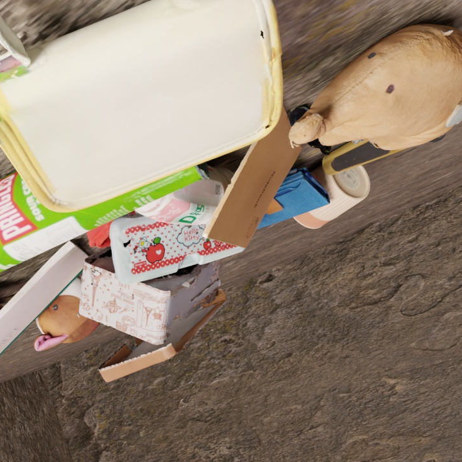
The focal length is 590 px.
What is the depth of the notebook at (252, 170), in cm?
64.6
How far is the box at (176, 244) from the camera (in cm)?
73.5
